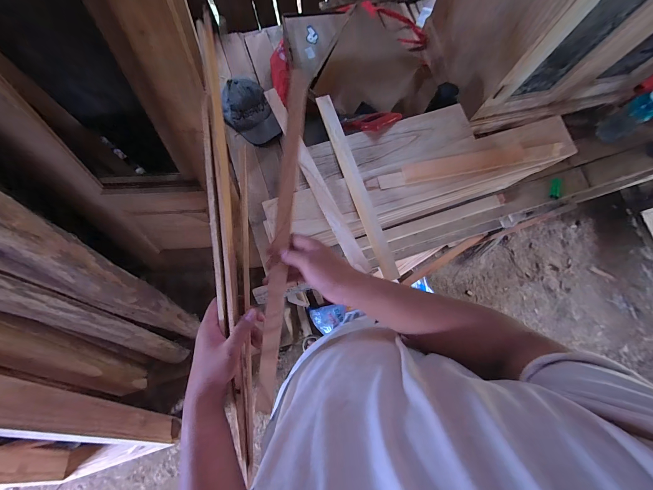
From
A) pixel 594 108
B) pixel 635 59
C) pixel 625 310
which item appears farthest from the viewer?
pixel 625 310

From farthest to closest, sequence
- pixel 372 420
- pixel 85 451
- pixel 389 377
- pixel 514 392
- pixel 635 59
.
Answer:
1. pixel 85 451
2. pixel 635 59
3. pixel 389 377
4. pixel 372 420
5. pixel 514 392

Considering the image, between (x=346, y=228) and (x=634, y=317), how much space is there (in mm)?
1765

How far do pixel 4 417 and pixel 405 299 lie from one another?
40.30 inches

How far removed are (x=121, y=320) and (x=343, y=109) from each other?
1048 millimetres

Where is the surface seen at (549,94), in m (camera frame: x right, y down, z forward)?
(0.700, -0.473, 0.868)

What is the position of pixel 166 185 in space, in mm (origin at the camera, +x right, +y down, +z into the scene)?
(-586, -218, 1012)

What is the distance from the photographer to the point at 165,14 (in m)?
0.518

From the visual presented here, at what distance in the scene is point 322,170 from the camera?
0.691 m

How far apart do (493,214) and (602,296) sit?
109.7 centimetres

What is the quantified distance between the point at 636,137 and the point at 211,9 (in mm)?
1559

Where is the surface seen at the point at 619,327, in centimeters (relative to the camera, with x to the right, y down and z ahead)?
(149.7, 42.1, 140.9)

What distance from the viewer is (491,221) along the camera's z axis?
0.937 meters

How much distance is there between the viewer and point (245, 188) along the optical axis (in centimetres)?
43.8

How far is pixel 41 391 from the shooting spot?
75.9cm

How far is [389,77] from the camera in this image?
82.8cm

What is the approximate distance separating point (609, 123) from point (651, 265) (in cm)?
104.2

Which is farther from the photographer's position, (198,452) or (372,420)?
(198,452)

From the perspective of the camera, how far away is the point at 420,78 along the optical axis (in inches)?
34.63

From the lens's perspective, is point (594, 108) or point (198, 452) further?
point (594, 108)

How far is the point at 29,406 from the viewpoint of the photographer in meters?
0.737

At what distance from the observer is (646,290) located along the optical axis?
1.426 m

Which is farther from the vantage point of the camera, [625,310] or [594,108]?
[625,310]
